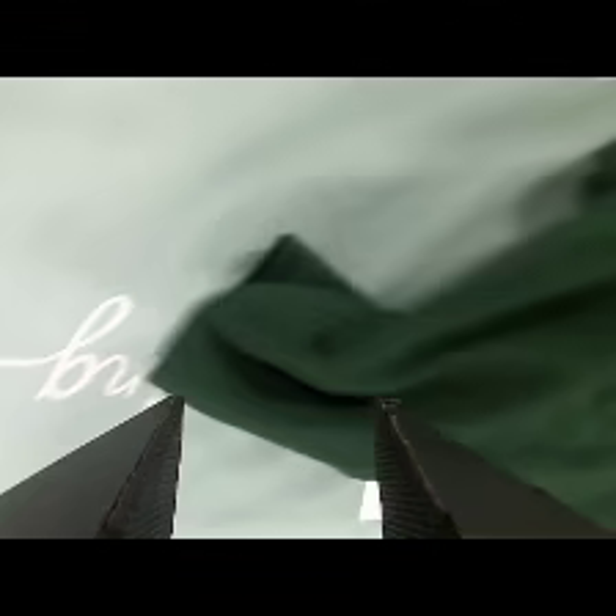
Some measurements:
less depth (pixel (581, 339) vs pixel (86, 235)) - pixel (86, 235)
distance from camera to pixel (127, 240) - 22.9 centimetres
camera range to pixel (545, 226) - 26.8 centimetres
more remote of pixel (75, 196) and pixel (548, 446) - pixel (548, 446)
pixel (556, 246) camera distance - 27.2 centimetres
